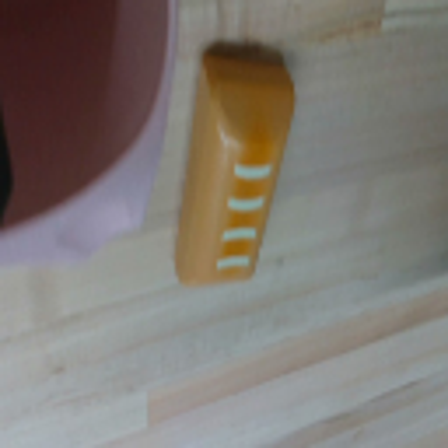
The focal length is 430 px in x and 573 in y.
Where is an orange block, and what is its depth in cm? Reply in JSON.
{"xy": [229, 166], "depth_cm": 20.6}
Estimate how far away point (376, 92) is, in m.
0.25
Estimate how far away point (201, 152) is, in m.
0.21
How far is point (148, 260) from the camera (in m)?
0.26
